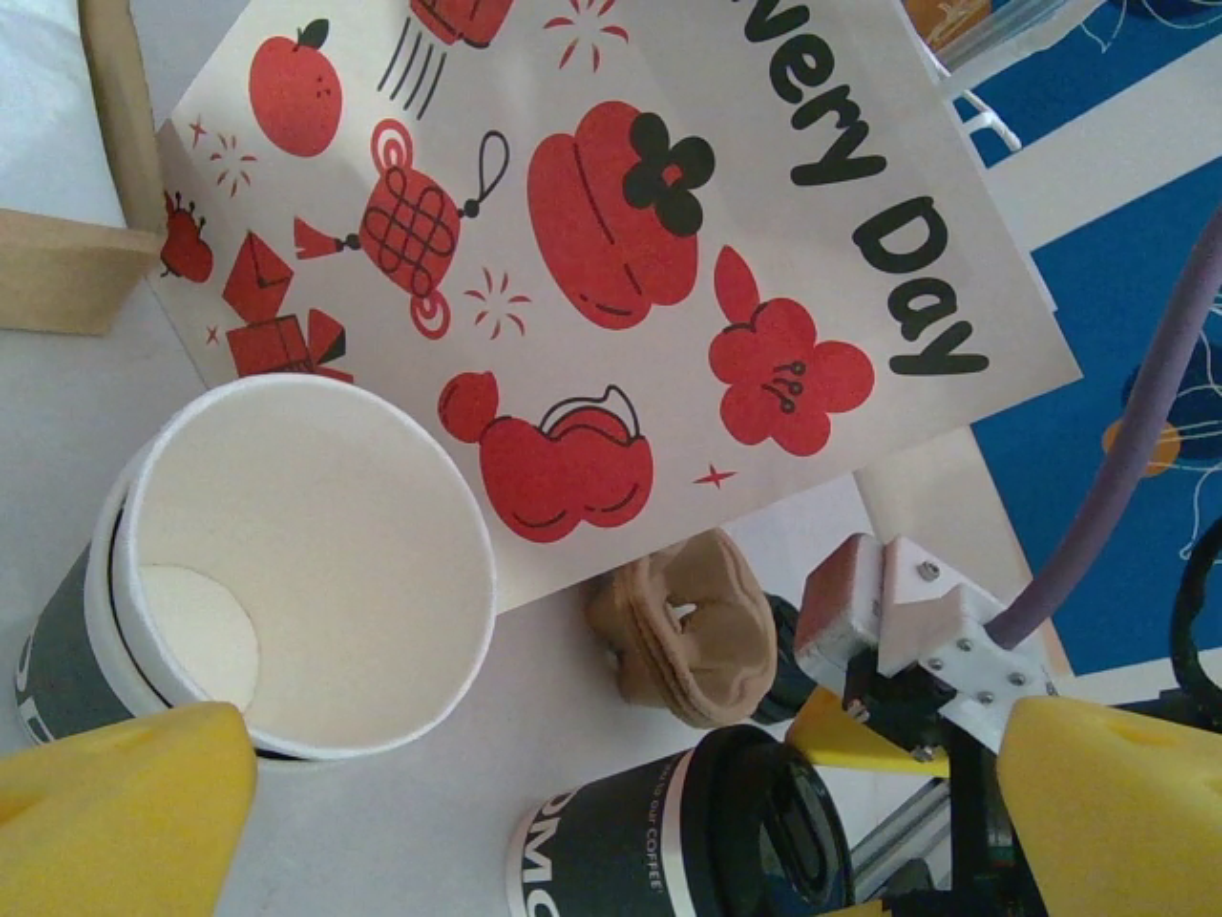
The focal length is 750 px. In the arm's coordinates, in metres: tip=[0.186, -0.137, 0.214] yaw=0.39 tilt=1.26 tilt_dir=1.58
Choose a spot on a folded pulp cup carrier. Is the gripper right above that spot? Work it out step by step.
Folded pulp cup carrier: pixel (697, 619)
Going straight down, the gripper lands at: (58, 889)
Gap right in the image ≈ 0.264 m
Gap up in the image ≈ 0.158 m
Image right, in the arm's axes = (cos(yaw), sin(yaw)) = (cos(0.39), sin(0.39)) = (0.925, 0.380)
Image up, in the arm's axes = (-sin(yaw), cos(yaw)) = (-0.380, 0.925)
Move = gap right * image right + gap up * image up = 0.264 * (0.925, 0.380) + 0.158 * (-0.380, 0.925) = (0.184, 0.246) m
Target = tip + move = (0.186, -0.137) + (0.184, 0.246) = (0.370, 0.109) m
Distance to move = sqrt(0.184^2 + 0.246^2) = 0.307 m
Lined up (within 0.02 m)? 0.307 >= 0.02, so no
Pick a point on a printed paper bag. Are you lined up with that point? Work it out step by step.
Printed paper bag: pixel (631, 251)
Going straight down, the gripper lands at: (58, 889)
Gap right in the image ≈ 0.025 m
Gap up in the image ≈ 0.134 m
Image right, in the arm's axes = (cos(yaw), sin(yaw)) = (cos(0.39), sin(0.39)) = (0.925, 0.380)
Image up, in the arm's axes = (-sin(yaw), cos(yaw)) = (-0.380, 0.925)
Move = gap right * image right + gap up * image up = 0.025 * (0.925, 0.380) + 0.134 * (-0.380, 0.925) = (-0.028, 0.133) m
Target = tip + move = (0.186, -0.137) + (-0.028, 0.133) = (0.158, -0.004) m
Distance to move = sqrt((-0.028)^2 + 0.133^2) = 0.136 m
Lined up (within 0.02 m)? 0.136 >= 0.02, so no
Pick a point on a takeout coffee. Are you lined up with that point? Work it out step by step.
Takeout coffee: pixel (289, 554)
Going straight down, the gripper lands at: (58, 889)
Gap right in the image ≈ 0.011 m
Gap up in the image ≈ 0.084 m
Image right, in the arm's axes = (cos(yaw), sin(yaw)) = (cos(0.39), sin(0.39)) = (0.925, 0.380)
Image up, in the arm's axes = (-sin(yaw), cos(yaw)) = (-0.380, 0.925)
Move = gap right * image right + gap up * image up = 0.011 * (0.925, 0.380) + 0.084 * (-0.380, 0.925) = (-0.022, 0.082) m
Target = tip + move = (0.186, -0.137) + (-0.022, 0.082) = (0.164, -0.055) m
Distance to move = sqrt((-0.022)^2 + 0.082^2) = 0.085 m
Lined up (within 0.02 m)? 0.085 >= 0.02, so no
